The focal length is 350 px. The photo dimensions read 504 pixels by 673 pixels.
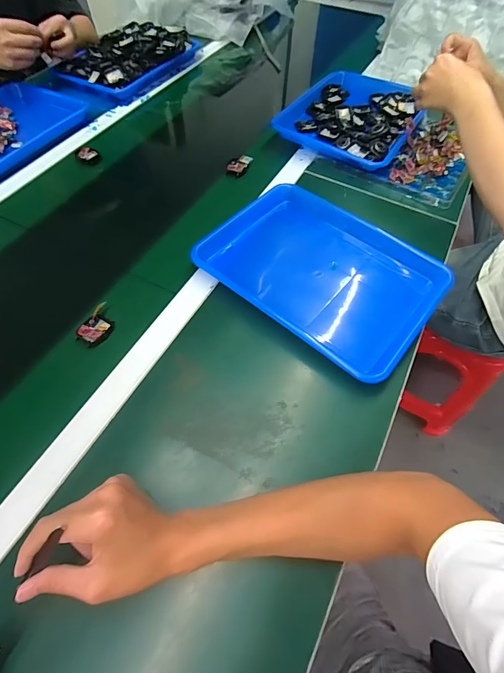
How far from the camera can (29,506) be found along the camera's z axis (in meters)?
0.365

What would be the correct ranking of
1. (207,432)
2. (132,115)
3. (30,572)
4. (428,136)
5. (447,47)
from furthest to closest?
1. (132,115)
2. (428,136)
3. (447,47)
4. (207,432)
5. (30,572)

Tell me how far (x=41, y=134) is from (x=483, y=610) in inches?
37.33

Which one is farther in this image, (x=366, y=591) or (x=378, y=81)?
(x=378, y=81)

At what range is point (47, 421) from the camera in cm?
53.0

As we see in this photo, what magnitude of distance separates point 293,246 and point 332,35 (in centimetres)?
171.2

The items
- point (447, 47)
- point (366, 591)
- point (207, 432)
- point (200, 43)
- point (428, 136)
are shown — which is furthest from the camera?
point (200, 43)

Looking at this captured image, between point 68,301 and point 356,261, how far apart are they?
65.4 centimetres

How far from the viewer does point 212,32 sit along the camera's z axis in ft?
3.238

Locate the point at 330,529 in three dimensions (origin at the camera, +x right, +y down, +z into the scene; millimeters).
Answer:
(73, 181, 326)

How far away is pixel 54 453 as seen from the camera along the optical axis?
0.395 meters

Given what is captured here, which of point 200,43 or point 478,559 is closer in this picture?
point 478,559

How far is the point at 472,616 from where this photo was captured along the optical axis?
215 mm

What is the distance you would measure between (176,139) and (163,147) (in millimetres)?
99

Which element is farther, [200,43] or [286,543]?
[200,43]

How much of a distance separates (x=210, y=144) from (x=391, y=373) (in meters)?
2.103

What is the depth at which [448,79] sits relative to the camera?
20.80 inches

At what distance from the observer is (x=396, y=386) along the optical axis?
1.467 feet

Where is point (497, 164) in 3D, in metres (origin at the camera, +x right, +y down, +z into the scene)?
(0.340, -0.238, 0.482)

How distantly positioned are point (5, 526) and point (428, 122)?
38.26 inches

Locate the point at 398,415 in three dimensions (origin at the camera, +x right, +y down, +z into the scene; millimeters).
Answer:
(477, 257, 1133)

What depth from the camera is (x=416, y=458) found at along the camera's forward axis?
43.23 inches

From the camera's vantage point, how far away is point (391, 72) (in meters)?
0.841
